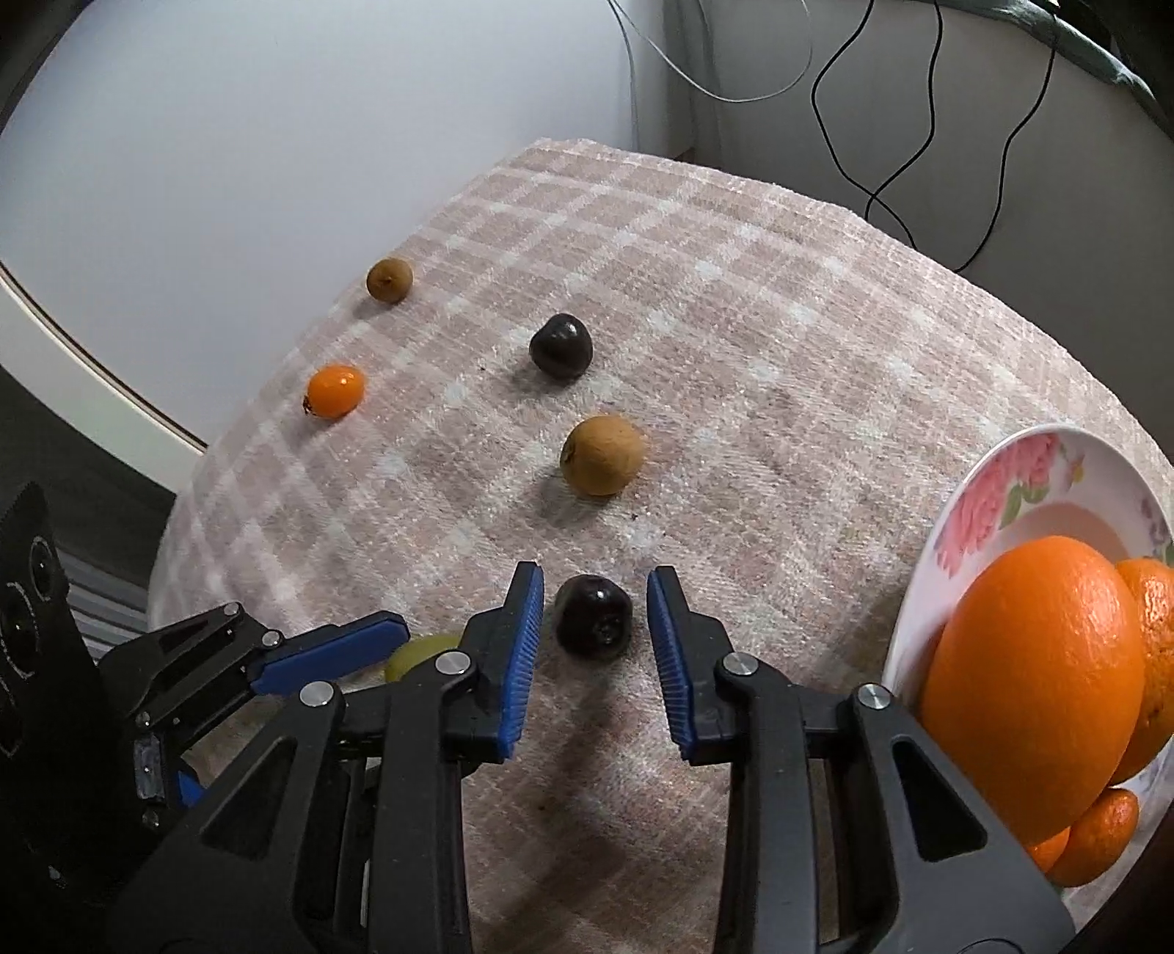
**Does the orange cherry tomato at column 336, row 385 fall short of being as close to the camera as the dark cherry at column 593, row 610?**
Yes.

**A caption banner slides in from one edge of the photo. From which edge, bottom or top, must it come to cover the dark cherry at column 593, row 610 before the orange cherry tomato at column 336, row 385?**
Bottom.

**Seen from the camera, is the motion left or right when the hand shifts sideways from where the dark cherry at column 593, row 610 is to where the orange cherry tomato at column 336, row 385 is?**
Left.

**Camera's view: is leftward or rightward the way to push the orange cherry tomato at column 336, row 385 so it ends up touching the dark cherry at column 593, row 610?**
Rightward.

